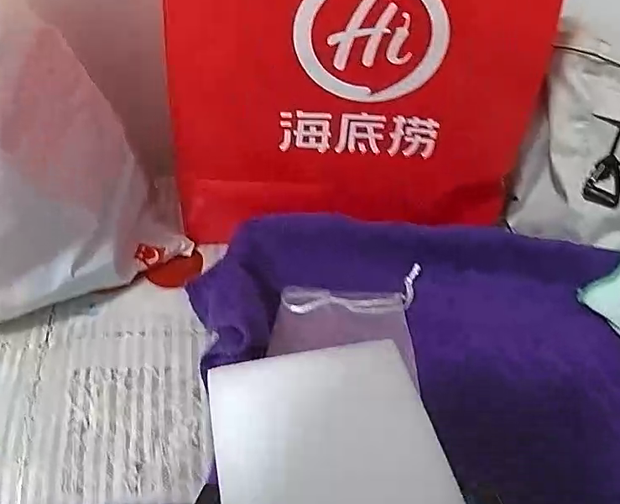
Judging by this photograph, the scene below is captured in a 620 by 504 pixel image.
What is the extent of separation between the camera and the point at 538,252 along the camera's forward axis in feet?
1.121

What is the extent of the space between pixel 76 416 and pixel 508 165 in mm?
311

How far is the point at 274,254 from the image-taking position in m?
0.321

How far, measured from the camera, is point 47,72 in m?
0.227

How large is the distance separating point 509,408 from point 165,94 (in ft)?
0.940

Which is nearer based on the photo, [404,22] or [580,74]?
[404,22]

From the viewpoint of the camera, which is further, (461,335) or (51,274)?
(461,335)

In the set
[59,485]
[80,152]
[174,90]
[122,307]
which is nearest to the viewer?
[59,485]

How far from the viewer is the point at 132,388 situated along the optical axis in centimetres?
26.7

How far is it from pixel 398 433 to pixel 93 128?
0.248 meters

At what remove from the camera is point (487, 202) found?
35.4 centimetres

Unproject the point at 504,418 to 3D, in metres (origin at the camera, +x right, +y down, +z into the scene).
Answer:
(0.109, 0.090, 0.262)

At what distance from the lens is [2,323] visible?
291 millimetres

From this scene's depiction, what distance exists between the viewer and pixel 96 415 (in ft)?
0.824

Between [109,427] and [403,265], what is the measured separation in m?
0.209

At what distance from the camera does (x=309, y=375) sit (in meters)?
0.116

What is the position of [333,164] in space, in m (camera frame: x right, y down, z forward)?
(0.014, -0.056, 0.325)
